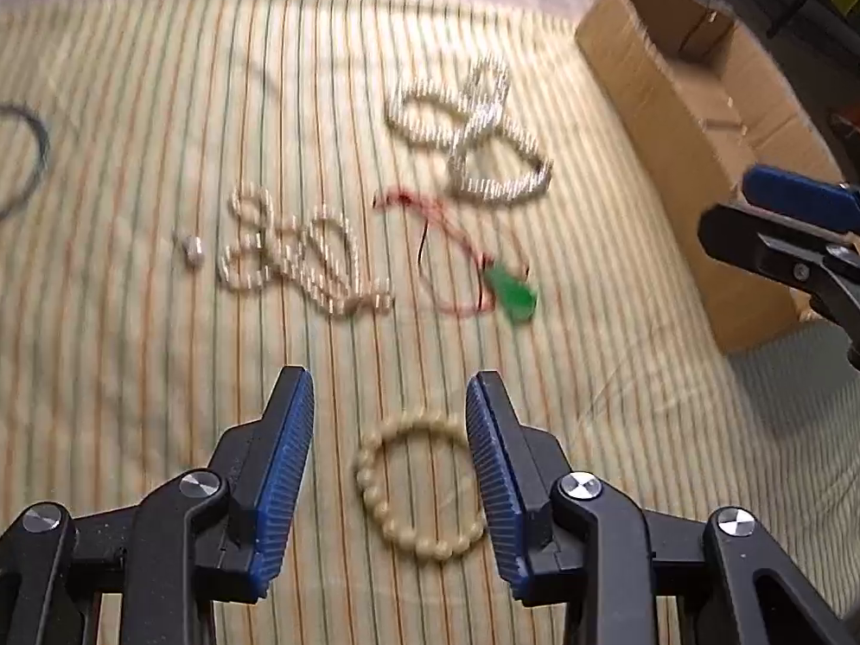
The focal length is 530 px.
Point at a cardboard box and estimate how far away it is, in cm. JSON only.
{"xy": [707, 107], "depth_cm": 36.7}
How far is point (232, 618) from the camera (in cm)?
15.3
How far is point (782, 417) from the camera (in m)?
0.256
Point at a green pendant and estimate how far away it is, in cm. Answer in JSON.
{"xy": [514, 294], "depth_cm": 24.1}
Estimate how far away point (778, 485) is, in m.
0.234
